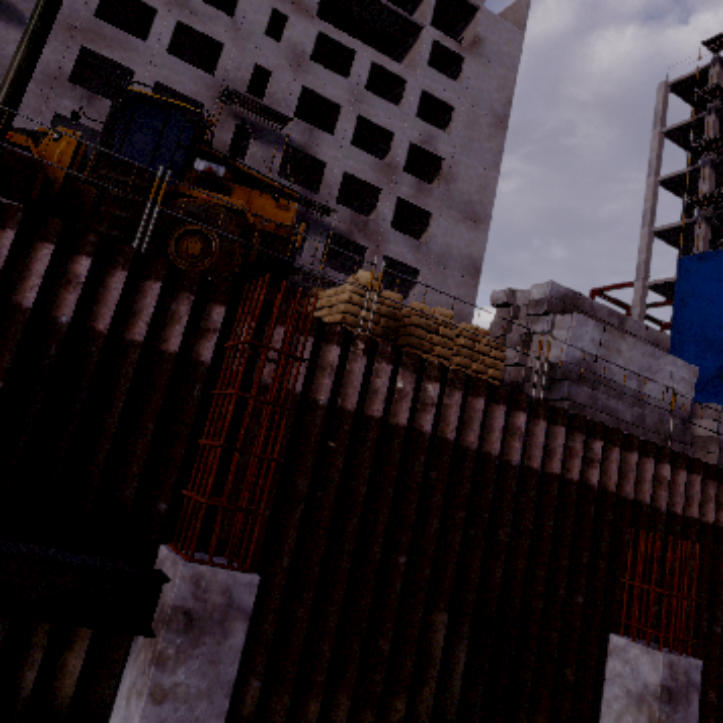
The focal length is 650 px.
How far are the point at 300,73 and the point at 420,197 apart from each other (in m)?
10.7

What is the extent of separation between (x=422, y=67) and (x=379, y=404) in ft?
123

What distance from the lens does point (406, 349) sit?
12267mm

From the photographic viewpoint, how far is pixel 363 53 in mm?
39600

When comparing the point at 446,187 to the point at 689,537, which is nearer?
the point at 689,537

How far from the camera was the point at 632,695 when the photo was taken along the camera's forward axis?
7.09 meters

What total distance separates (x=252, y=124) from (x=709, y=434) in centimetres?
2845

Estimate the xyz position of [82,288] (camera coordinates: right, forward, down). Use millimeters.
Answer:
(-3768, 8313, -1010)

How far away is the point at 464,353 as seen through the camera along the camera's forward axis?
42.8 ft

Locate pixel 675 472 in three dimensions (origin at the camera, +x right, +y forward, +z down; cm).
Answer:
(642, 1445, 218)

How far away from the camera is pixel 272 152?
36.0 meters

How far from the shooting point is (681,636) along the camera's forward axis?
7222 millimetres

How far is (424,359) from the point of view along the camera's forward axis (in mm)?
11341

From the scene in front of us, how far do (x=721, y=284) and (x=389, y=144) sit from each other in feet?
69.5

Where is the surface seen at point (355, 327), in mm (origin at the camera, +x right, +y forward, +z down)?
(-161, 11835, -699)

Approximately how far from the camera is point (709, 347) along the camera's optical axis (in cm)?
3843

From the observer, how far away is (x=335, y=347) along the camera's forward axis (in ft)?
33.7

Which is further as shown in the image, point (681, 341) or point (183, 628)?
point (681, 341)

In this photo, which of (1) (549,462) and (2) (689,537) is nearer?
(1) (549,462)

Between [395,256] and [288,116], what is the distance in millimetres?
10784

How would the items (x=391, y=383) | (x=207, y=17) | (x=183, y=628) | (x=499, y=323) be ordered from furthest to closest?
(x=207, y=17) > (x=499, y=323) > (x=391, y=383) > (x=183, y=628)

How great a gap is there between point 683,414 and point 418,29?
1425 inches

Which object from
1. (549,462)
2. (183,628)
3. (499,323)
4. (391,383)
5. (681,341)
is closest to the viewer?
(183,628)
